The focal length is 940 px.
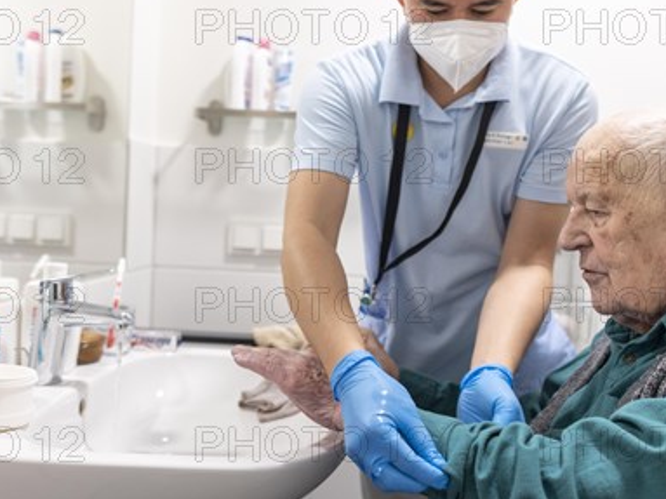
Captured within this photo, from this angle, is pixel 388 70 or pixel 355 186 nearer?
pixel 388 70

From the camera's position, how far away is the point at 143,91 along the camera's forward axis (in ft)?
7.30

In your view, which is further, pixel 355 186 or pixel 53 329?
pixel 355 186

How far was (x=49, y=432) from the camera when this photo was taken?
1.38 m

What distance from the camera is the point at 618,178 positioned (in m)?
1.07

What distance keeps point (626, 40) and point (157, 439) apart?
56.6 inches

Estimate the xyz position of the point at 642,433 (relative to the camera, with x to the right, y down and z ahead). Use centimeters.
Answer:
(30, 18, 91)

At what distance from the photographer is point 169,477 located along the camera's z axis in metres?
1.17

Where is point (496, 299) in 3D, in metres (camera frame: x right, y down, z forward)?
(0.24, 0.07, 1.38)

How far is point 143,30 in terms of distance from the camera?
2204 millimetres

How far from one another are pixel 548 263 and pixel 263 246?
39.1 inches

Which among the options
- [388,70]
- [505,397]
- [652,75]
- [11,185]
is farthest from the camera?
[652,75]

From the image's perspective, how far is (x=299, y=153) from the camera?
1.43 meters

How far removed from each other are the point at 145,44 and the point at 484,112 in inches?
41.8

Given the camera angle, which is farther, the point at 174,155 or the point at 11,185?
the point at 174,155

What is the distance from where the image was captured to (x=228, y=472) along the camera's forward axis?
1.18 meters

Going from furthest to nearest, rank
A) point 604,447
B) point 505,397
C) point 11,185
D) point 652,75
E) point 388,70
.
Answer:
point 652,75, point 11,185, point 388,70, point 505,397, point 604,447

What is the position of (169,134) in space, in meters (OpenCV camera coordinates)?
(-0.41, -0.29, 2.34)

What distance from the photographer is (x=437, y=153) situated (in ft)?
4.77

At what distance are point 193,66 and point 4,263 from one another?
80cm

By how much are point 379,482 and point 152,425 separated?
0.83 metres

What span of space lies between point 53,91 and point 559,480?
1.43 metres

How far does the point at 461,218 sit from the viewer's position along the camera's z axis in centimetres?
147
